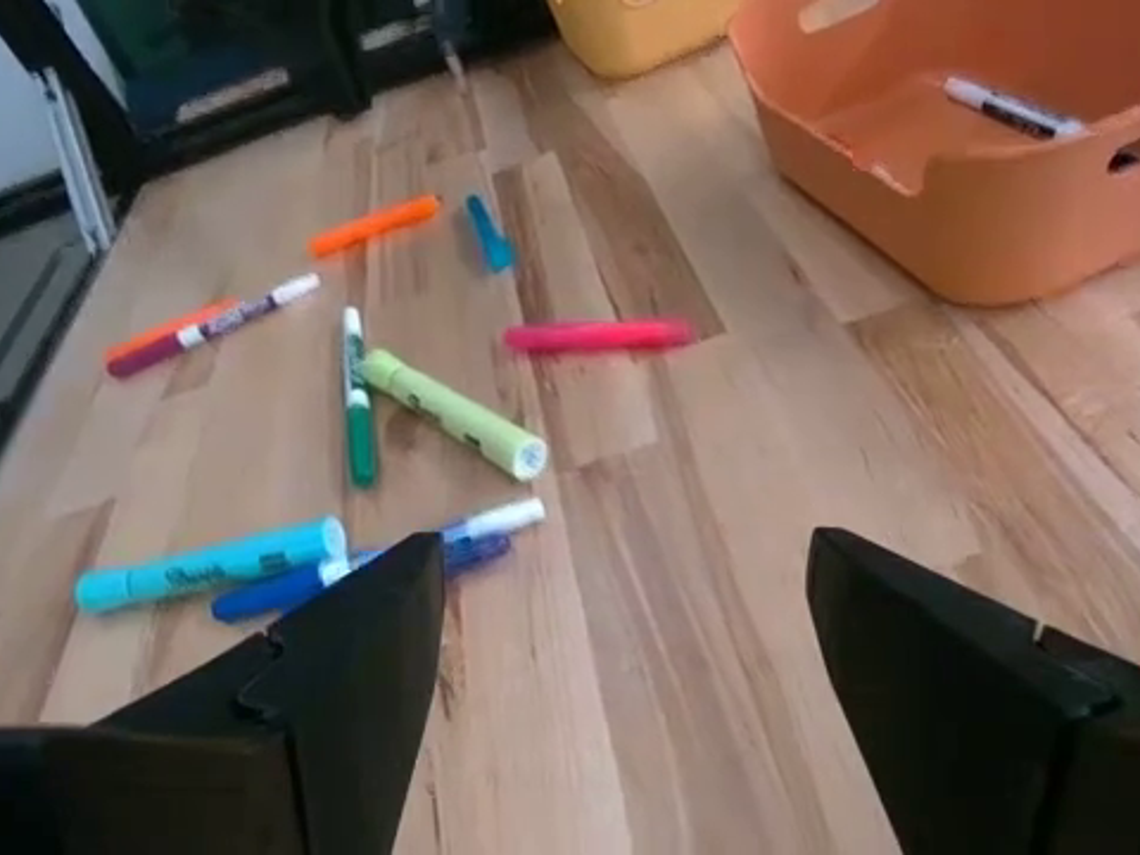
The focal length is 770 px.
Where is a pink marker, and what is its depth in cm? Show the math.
Location: (583, 333)
Endpoints: (504, 338), (692, 332)
Size in pixels = sqrt((692 - 504)^2 + (338 - 332)^2) = 188 px
True size ≈ 8.9 cm
Distance = focal length * true size / size in pixels = 770 * 8.9 / 188 = 36.5 cm
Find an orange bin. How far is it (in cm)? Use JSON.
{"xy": [1005, 212], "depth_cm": 25.9}
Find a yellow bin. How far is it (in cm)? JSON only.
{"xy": [656, 36], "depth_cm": 53.2}
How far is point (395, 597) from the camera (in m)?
0.08
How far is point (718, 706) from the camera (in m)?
0.23
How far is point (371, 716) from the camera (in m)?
0.08
